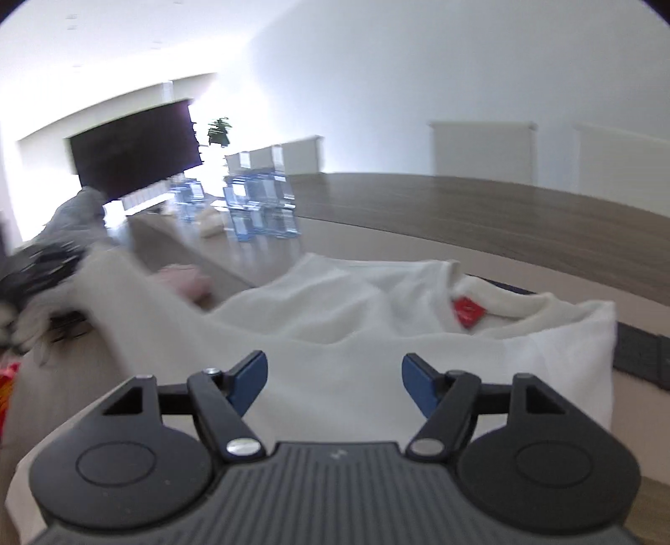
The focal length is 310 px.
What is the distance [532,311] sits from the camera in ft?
1.130

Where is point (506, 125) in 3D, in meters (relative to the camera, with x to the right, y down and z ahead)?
(0.508, -0.480, 0.743)

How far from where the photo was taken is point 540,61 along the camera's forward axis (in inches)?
47.64

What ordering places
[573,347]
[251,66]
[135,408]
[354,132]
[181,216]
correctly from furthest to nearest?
[251,66] → [354,132] → [181,216] → [573,347] → [135,408]

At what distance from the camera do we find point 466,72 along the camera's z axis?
1.623 metres

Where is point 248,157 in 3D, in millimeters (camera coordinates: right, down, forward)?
(-615, -916, 2030)

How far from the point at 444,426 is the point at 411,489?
0.022m

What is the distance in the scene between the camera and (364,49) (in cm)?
208.4

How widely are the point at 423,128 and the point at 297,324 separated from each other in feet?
7.317

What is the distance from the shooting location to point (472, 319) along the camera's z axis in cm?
35.4

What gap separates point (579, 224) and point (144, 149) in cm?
400.0

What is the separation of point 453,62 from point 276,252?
2.004 m

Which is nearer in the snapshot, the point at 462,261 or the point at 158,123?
the point at 462,261

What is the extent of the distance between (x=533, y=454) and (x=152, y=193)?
13.320 feet

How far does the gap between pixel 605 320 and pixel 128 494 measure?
1.495ft

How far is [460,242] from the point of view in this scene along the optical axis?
557mm

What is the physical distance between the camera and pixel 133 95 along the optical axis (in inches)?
124.03

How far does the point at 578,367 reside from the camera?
24.7 centimetres

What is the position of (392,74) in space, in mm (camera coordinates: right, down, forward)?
(451, -1683, 2050)

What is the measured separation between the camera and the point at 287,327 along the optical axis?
41.4 cm

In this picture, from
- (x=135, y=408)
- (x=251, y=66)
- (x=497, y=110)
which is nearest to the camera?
(x=135, y=408)

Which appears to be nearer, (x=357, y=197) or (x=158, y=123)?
(x=357, y=197)

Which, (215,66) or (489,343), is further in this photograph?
(215,66)
